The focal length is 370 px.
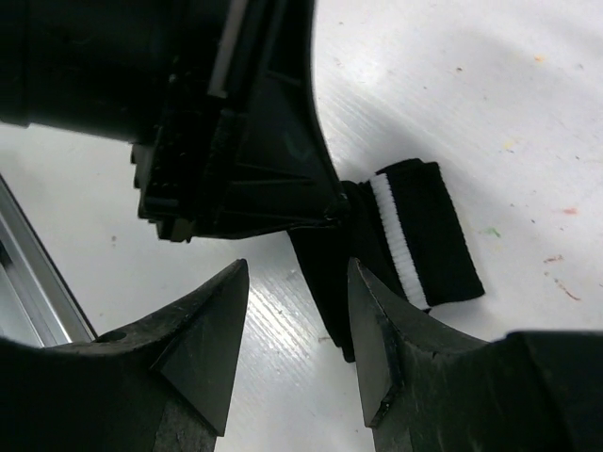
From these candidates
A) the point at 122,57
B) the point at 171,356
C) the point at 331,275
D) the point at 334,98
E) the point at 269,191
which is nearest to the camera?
the point at 171,356

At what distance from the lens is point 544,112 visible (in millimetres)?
206

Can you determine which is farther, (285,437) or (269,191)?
(285,437)

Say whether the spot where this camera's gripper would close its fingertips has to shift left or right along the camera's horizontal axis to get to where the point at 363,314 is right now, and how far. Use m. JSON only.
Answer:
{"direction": "right", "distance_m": 0.021}

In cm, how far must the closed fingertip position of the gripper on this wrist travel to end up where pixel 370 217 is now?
6.5

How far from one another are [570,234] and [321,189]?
0.13m

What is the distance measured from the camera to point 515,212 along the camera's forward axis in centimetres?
19.6

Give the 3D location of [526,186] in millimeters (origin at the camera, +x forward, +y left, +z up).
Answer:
(198, -117, 20)

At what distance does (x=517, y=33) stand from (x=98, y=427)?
272mm

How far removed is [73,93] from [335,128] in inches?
6.30

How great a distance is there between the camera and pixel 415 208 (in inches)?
7.63

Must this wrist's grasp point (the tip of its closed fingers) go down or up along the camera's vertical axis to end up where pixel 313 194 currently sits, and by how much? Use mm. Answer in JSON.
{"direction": "up", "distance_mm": 32}

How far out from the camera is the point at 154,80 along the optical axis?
0.335ft

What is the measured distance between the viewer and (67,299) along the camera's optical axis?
25.2cm

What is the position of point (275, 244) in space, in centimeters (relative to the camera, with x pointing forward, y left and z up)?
(22.4, 2.0, -1.2)

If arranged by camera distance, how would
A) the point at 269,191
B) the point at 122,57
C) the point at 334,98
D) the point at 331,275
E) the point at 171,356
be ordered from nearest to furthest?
the point at 171,356
the point at 122,57
the point at 269,191
the point at 331,275
the point at 334,98

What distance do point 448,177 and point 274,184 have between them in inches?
4.31

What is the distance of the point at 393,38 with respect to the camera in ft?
0.80

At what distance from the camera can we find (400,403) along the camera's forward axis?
62 millimetres

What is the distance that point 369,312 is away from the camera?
0.313 ft

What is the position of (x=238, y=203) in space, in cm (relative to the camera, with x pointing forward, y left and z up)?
(14.8, 2.8, 0.8)

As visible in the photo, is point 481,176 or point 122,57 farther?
point 481,176

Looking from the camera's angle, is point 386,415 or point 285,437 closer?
point 386,415

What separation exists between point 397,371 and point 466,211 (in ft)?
0.51

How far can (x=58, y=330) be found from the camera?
245mm

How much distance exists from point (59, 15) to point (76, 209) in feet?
0.71

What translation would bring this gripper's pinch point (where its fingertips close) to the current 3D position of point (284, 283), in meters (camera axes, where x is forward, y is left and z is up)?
(0.067, 0.009, -0.016)
